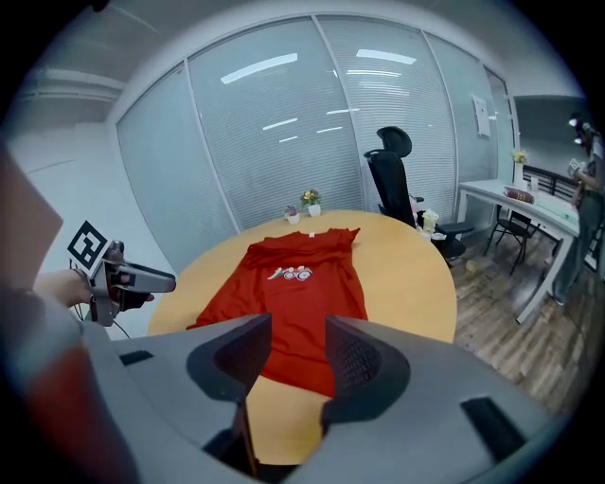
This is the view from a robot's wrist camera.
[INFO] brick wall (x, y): no brick wall visible
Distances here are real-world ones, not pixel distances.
[INFO] Euclidean the spot at pixel column 324, row 337–the spot at pixel column 261, row 151: 112.6 cm
[INFO] d(the spot at pixel column 311, row 116, the black office chair at column 392, row 180): 70.4 cm
